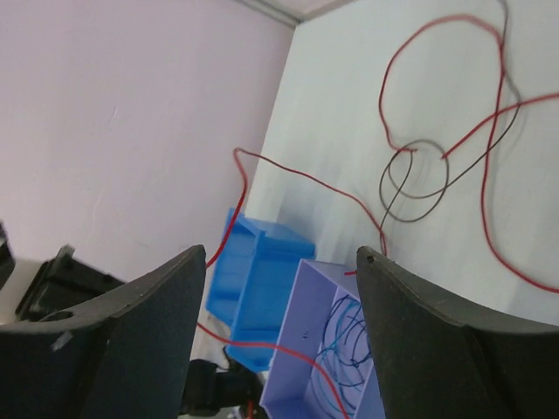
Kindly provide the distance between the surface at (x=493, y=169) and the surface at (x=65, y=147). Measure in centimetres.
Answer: Straight line: 75.2 centimetres.
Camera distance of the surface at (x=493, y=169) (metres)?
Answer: Somewhere near 0.331 metres.
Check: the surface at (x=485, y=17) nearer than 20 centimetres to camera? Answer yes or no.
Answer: no
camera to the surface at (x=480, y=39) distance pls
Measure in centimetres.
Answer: It's roughly 36.7 centimetres from the lens.
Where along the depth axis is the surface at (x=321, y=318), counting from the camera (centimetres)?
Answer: Somewhere near 49.8 centimetres.
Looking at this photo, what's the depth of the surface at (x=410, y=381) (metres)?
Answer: I'd say 0.087 metres.
